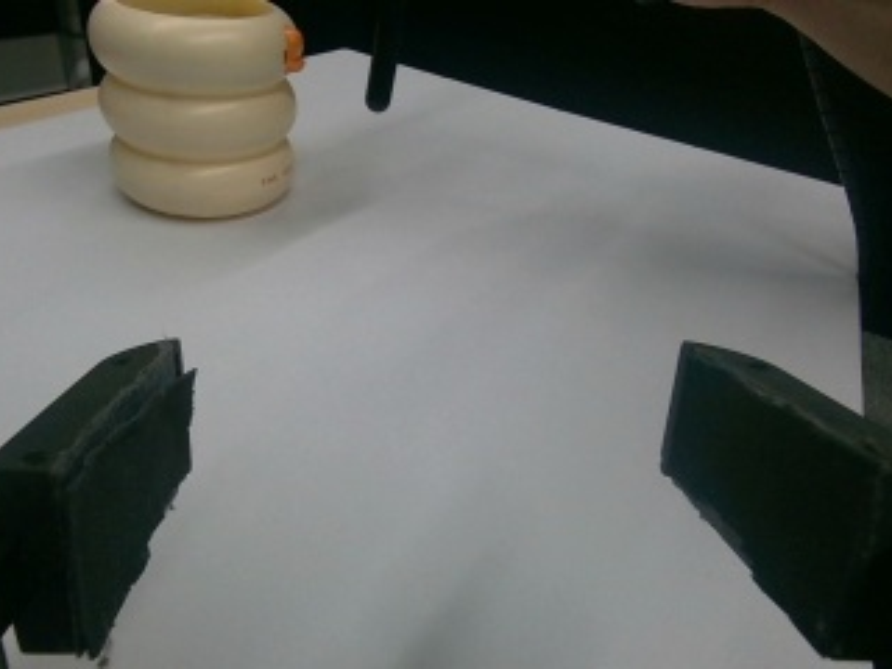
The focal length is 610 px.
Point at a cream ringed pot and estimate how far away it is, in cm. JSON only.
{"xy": [199, 57], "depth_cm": 27.4}
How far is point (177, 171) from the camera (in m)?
0.307
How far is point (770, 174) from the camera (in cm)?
49.5
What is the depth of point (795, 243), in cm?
39.4
